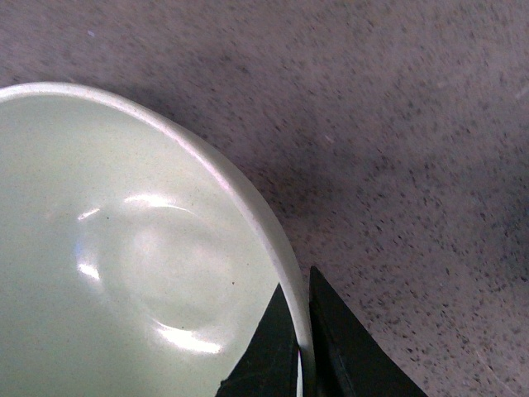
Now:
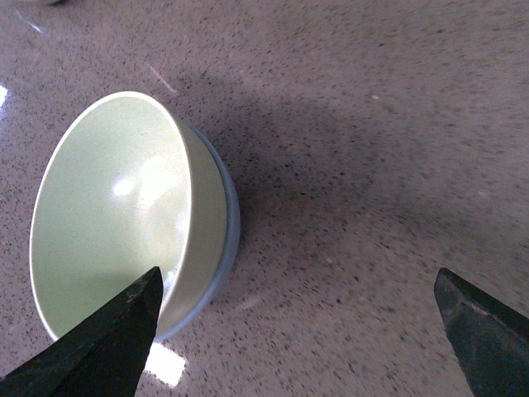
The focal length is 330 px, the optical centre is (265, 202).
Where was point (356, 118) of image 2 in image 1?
[215, 81]
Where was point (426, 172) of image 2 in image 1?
[279, 124]
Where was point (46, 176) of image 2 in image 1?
out of view
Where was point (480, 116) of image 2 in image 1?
[322, 67]
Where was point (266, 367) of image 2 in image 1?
hidden
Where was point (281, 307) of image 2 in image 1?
hidden
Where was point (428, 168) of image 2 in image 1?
[281, 120]
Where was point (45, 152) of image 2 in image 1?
out of view
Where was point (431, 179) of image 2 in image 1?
[285, 130]
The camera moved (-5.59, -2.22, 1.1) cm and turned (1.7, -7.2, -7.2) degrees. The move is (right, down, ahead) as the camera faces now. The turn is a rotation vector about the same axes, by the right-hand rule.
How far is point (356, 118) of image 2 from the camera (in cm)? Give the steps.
Same point in image 1: (215, 81)
Lens distortion: small
Corrected for the turn = (215, 81) rotated by (-1.7, 7.2, 7.2) degrees = (272, 90)
Disparity in x = 272 - 356 = -84 px
Pixels from centre = 272 - 265 = 7 px
Depth = (focal length * move right - pixels from centre * move ahead) / disparity = (330 * (-5.59) - 7 * 1.1) / (-84) = (-1844.7 - 7.7) / (-84) = -1852.4 / (-84) = 22.1 cm
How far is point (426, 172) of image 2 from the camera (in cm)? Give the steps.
Same point in image 1: (279, 124)
Lens distortion: small
Corrected for the turn = (279, 124) rotated by (-1.7, 7.2, 7.2) degrees = (330, 138)
Disparity in x = 330 - 426 = -96 px
Pixels from centre = 330 - 265 = 65 px
Depth = (focal length * move right - pixels from centre * move ahead) / disparity = (330 * (-5.59) - 65 * 1.1) / (-96) = (-1844.7 - 71.5) / (-96) = -1916.2 / (-96) = 20.0 cm
